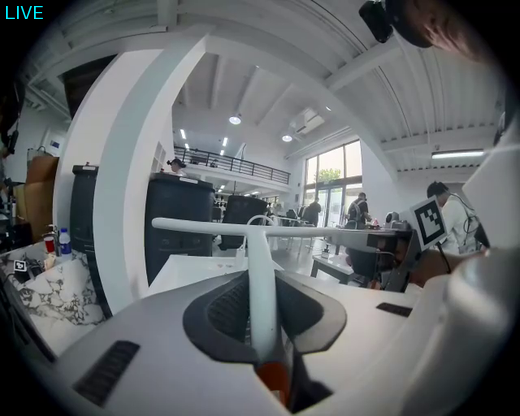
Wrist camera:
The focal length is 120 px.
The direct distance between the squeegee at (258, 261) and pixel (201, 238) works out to 0.97 m.
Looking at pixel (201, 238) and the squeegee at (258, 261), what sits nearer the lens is the squeegee at (258, 261).
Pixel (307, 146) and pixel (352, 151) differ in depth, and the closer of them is pixel (352, 151).
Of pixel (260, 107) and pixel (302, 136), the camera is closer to pixel (260, 107).
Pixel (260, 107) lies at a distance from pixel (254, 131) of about 1.39 m.
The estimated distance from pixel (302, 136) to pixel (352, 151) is 2.61 m.
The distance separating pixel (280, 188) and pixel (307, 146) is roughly 2.65 m.
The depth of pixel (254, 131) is 5.78 m.
